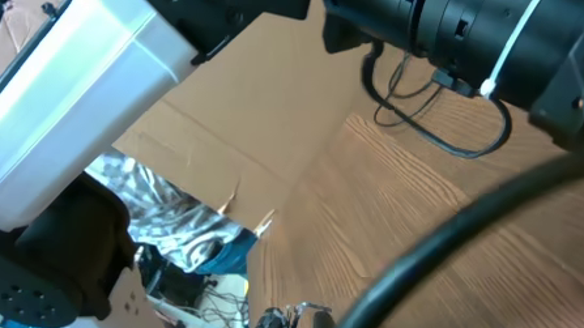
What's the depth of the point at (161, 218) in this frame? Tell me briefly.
Looks like 43 in.
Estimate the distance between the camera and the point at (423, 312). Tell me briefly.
17 in or so.
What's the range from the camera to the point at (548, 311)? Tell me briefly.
I'd estimate 13 in.
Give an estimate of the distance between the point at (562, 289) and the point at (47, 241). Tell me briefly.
Estimated: 15 in.
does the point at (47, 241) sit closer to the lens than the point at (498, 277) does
Yes
